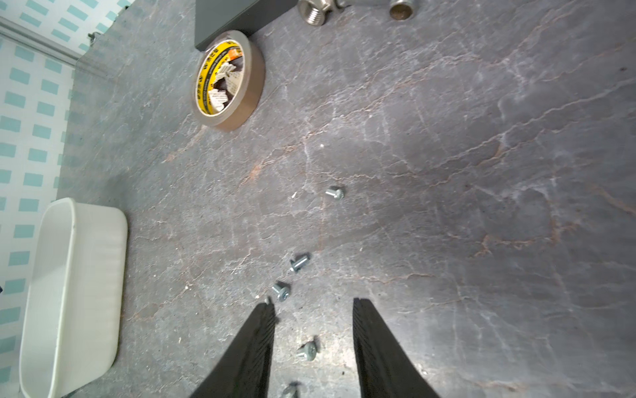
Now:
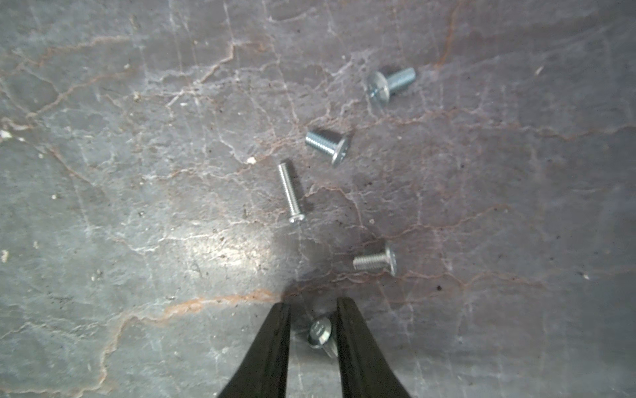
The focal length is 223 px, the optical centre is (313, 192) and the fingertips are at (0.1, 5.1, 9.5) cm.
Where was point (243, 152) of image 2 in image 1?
[254, 292]
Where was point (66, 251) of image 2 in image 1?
[197, 339]
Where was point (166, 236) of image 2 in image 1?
[229, 333]
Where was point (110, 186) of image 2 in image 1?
[213, 309]
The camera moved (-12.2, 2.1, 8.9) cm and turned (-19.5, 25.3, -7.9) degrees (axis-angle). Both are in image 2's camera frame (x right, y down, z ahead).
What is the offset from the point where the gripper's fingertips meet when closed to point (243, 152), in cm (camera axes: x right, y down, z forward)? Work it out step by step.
Match in image 1: (254, 292)
Lens distortion: small
Without the rotation = (254, 292) rotated by (19.5, -25.3, 7.9) degrees = (126, 206)
Shift in x = 126 - 243 = -117 px
Pixels from centre = 126 - 313 = -187 px
Depth = (focal length * move right - pixels from centre * move ahead) / shift = (223 * (-12.2) - (-187) * 8.9) / (-117) = (-2720.6 - (-1664.3)) / (-117) = -1056.3 / (-117) = 9.0 cm
Right of the camera = (x - centre x) * depth / focal length = (243 - 313) * 9.0 / 223 = -2.8 cm
Down from the camera = (y - centre y) * depth / focal length = (152 - 192) * 9.0 / 223 = -1.6 cm
From the fingertips = (right, down, depth) - fingertips = (-2.8, -1.6, 9.0) - (0.1, 5.1, 9.5) = (-2.9, -6.7, -0.5) cm
Between the fingers? no
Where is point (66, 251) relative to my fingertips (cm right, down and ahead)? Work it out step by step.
Match in image 1: (197, 339)
Lens distortion: small, but non-square pixels can throw off triangulation
Depth by eye ~ 10.4 cm
Right of the camera ~ -11.6 cm
Down from the camera ~ 2.6 cm
From the fingertips = (right, down, depth) - fingertips = (-11.6, 2.6, 10.4) - (0.1, 5.1, 9.5) = (-11.7, -2.5, 0.9) cm
Between the fingers? no
